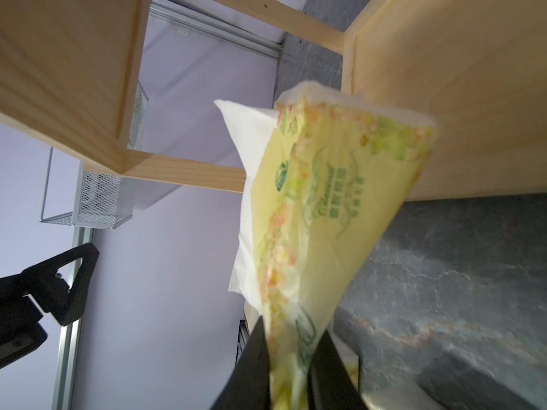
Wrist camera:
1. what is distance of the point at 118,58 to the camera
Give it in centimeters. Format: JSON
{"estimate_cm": 15.0}
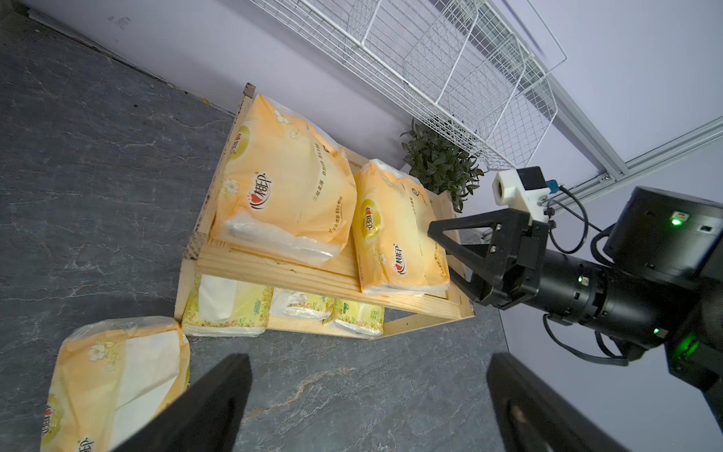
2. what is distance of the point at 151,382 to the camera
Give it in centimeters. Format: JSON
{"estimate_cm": 26.9}
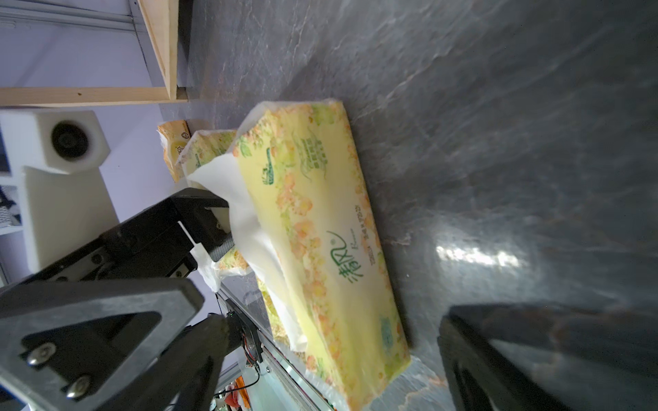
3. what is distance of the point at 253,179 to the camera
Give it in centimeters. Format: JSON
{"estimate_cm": 10.1}
